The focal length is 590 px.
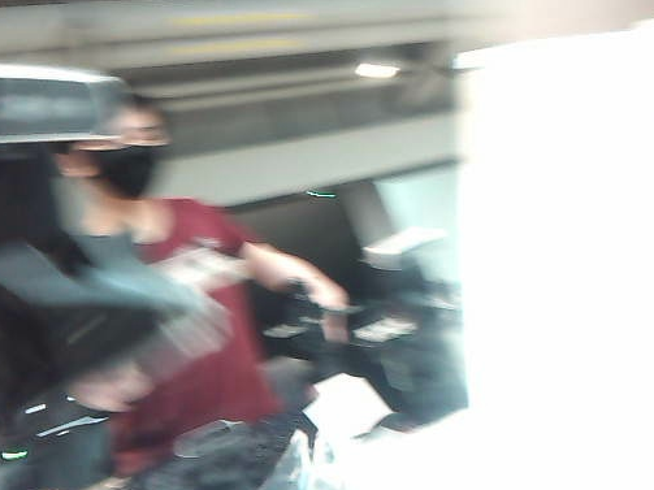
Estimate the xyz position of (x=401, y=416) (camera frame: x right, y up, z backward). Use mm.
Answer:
(28, -64, -220)

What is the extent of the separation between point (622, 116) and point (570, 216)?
0.399ft

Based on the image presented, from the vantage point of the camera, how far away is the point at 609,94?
40.0 centimetres

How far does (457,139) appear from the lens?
0.344 metres

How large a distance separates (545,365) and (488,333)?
0.027 meters

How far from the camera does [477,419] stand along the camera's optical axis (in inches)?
9.01

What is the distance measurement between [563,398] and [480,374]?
0.035 meters

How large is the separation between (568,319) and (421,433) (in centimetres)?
9.7

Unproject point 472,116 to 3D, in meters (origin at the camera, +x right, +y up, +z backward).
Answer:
(0.091, 0.081, -0.362)

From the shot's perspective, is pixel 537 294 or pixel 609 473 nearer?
pixel 609 473

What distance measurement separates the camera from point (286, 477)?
3.51 inches

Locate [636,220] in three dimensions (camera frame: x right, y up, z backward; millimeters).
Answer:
(170, 14, -314)

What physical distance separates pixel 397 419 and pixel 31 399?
12.9cm

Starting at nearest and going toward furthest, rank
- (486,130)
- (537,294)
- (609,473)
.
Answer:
(609,473) → (537,294) → (486,130)

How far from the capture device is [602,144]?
0.358 metres

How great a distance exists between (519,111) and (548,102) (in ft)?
0.090

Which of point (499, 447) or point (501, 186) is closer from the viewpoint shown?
point (499, 447)

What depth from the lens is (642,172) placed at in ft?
1.129

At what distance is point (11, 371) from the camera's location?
0.417ft

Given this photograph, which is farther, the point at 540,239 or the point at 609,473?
the point at 540,239

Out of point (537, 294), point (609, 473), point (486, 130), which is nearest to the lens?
point (609, 473)

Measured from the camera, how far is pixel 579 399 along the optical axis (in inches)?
9.43

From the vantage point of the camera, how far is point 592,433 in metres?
0.231
